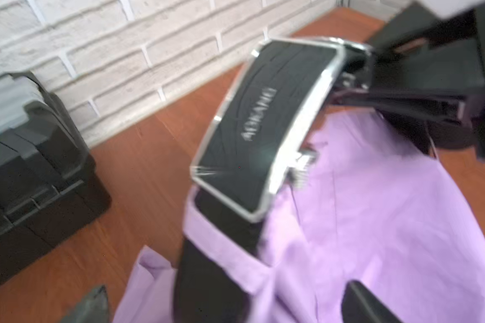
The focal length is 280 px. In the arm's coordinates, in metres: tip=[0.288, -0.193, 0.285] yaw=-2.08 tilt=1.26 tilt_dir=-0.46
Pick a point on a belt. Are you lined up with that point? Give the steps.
Belt: pixel (260, 126)
Spot straight below the gripper: below the image
Offset right in the image ≈ 0.016 m
Offset up in the image ≈ 0.056 m
Image right, in the arm's axes = (cos(yaw), sin(yaw)) = (cos(-2.08), sin(-2.08)) = (-0.487, -0.873)
Image up, in the arm's axes = (-sin(yaw), cos(yaw)) = (0.873, -0.487)
Move = offset right × image right + offset up × image up = 0.016 × (-0.487, -0.873) + 0.056 × (0.873, -0.487) = (0.041, -0.041) m
Goal = tip + move = (0.288, -0.193) + (0.041, -0.041) = (0.329, -0.234) m
Distance to move = √(0.041² + (-0.041)²) = 0.058 m
Lined up (within 0.02 m)? 0.058 ≥ 0.02, so no
